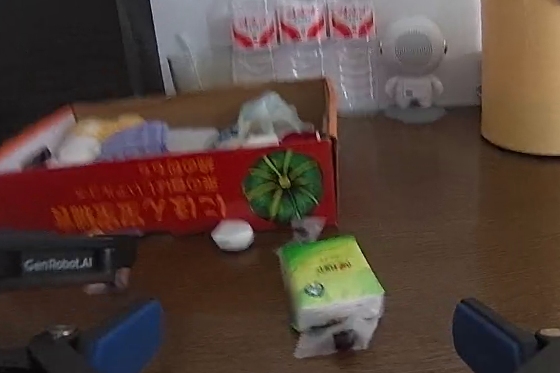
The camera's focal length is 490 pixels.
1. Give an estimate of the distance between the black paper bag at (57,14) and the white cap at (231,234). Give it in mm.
about 406 mm
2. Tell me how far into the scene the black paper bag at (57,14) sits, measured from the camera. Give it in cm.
about 53.1 cm
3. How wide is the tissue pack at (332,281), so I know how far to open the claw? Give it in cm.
about 5.2 cm
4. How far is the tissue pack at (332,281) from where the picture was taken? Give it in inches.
about 10.7 in
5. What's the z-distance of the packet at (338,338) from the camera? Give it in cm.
about 25.0 cm
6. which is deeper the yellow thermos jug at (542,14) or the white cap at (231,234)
the yellow thermos jug
